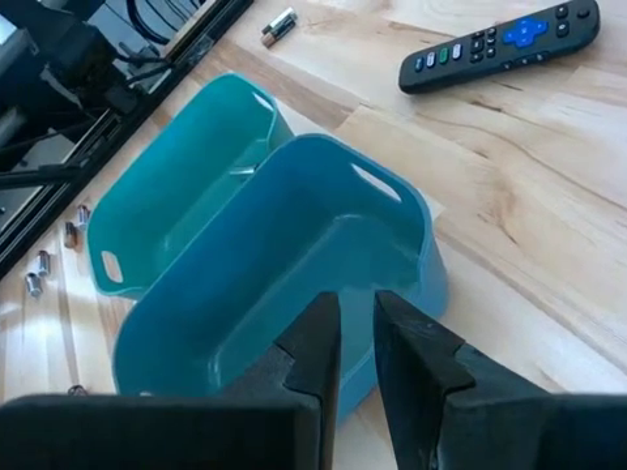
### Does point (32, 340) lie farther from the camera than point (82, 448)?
yes

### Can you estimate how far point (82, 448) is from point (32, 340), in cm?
60.9 cm

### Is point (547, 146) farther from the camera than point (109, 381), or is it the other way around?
point (109, 381)

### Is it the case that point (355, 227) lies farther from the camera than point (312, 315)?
yes

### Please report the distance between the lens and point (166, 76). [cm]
67.5 cm

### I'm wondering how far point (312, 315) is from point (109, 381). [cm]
38.8 cm

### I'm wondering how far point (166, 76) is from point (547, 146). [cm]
59.2 cm

